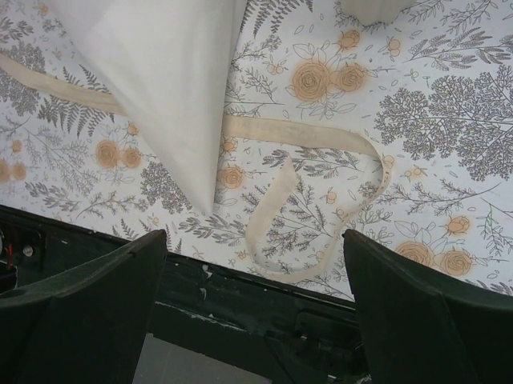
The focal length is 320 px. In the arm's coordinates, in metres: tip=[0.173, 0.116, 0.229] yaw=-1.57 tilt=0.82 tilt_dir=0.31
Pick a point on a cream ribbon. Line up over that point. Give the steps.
Cream ribbon: at (276, 131)
Where the gripper would land: (316, 194)
Gap right in the picture ~ -0.046 m
Gap up in the picture ~ 0.071 m
Picture right, in the arm's axes = (cos(yaw), sin(yaw)) = (cos(-1.57), sin(-1.57)) = (0.001, -1.000)
Picture up, in the arm's axes = (-sin(yaw), cos(yaw)) = (1.000, 0.001)
Move = gap right * picture right + gap up * picture up = -0.046 * (0.001, -1.000) + 0.071 * (1.000, 0.001) = (0.071, 0.046) m
Goal = tip + move = (0.173, 0.116) + (0.071, 0.046) = (0.244, 0.162) m
Distance to move = sqrt(0.071**2 + 0.046**2) = 0.085 m
Lined up before moving (within 0.02 m)? 0.085 >= 0.02, so no
